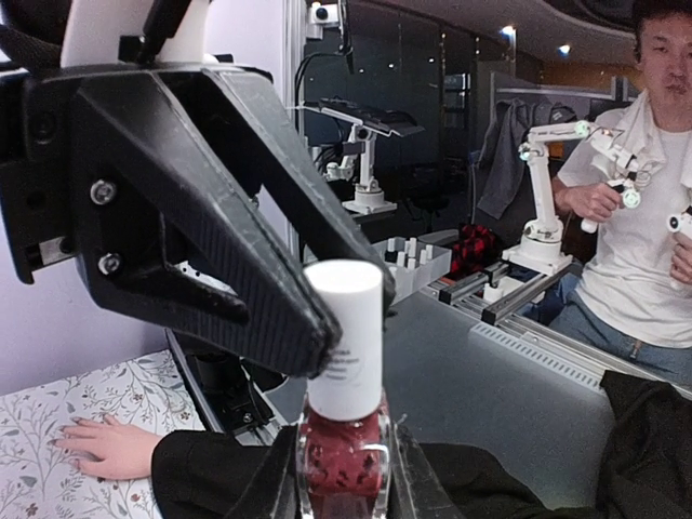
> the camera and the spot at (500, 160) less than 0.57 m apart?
No.
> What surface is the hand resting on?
It rests on a white cloth with a floral and leaf pattern.
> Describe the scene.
A black robot gripper is at the white cap of a small bottle with dark red contents. A fake-looking hand with a black sleeve lies on a floral cloth at the lower left. In the background, a man in a white T-shirt holds controls beside a white robot arm, and a container of small white items sits on the table.
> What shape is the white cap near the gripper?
A cylinder
